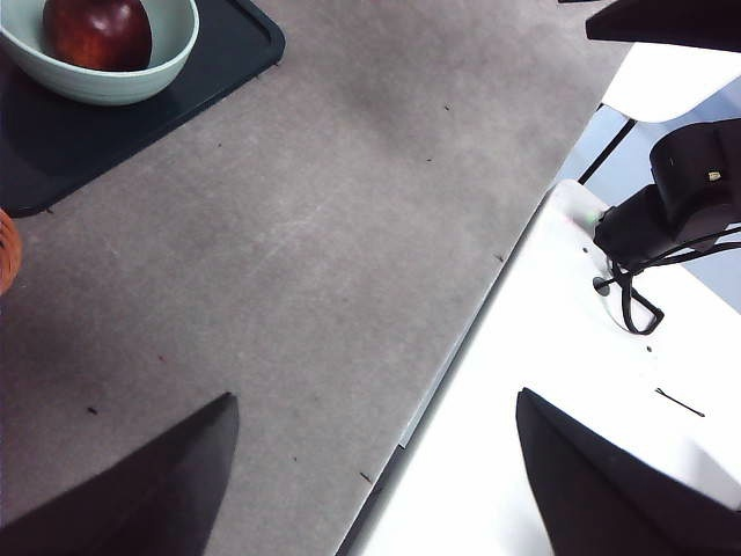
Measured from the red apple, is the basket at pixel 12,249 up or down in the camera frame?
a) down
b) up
a)
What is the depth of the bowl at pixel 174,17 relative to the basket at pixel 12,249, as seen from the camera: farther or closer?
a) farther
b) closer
a)
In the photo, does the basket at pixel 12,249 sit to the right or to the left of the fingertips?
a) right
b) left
b)
